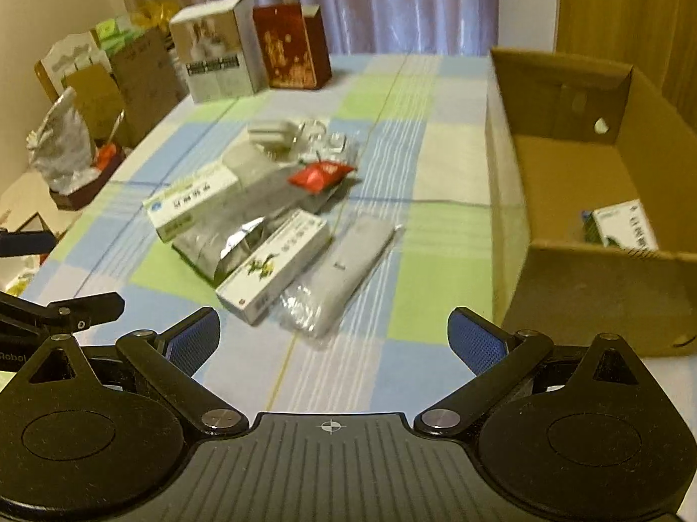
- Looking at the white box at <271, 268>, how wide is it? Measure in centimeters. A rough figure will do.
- 4 cm.
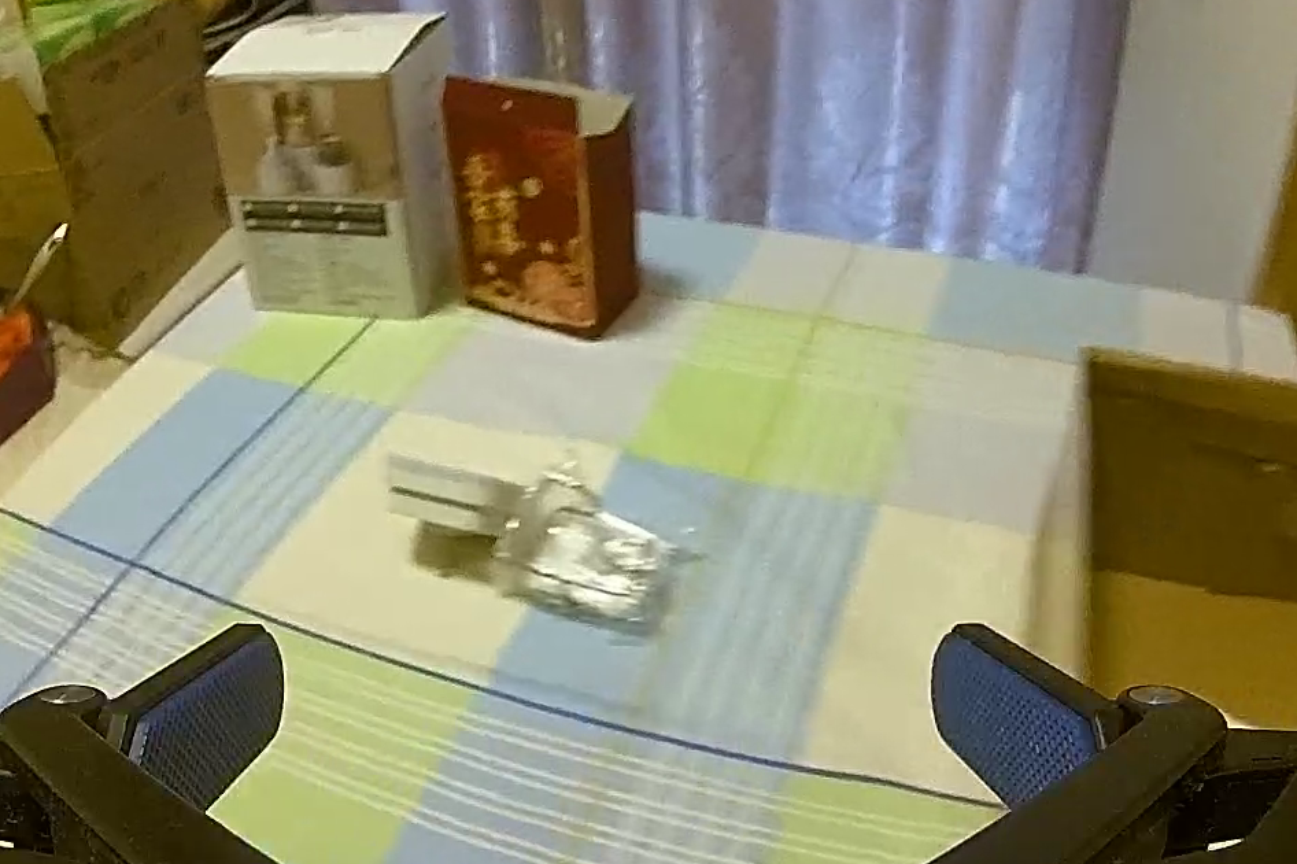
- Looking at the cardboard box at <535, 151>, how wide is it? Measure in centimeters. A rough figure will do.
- 11 cm.
